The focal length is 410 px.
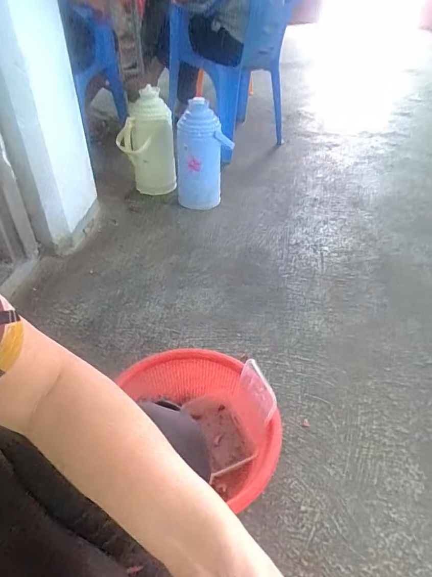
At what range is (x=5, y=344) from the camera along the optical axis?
30.4 cm

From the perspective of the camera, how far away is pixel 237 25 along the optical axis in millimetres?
1604

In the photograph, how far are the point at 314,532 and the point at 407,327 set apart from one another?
606 millimetres

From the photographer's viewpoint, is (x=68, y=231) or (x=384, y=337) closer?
(x=384, y=337)

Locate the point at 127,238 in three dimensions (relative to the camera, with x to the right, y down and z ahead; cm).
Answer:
(-31.7, -18.0, 145.0)

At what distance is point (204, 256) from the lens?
133.0 cm

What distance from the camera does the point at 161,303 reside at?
115.4 centimetres

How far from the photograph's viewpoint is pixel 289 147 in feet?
6.592

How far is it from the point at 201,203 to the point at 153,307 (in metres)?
0.565

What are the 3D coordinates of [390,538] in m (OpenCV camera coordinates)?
(0.308, 0.440, 0.717)

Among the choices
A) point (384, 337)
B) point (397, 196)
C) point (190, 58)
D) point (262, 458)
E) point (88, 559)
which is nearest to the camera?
point (88, 559)

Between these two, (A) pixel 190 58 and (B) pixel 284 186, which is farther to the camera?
(A) pixel 190 58

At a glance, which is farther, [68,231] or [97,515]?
[68,231]

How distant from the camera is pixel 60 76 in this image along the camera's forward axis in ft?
3.789

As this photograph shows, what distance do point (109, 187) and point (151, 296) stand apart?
669 millimetres

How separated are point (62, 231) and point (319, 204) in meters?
0.956

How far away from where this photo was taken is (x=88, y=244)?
4.623ft

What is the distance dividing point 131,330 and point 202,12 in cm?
137.5

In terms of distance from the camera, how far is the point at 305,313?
1.132m

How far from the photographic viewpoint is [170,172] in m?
1.608

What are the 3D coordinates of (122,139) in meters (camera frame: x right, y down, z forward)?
(-0.352, -0.562, 1.533)

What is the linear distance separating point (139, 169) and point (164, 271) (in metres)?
0.643

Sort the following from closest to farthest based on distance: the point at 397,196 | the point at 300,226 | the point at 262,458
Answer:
1. the point at 262,458
2. the point at 300,226
3. the point at 397,196
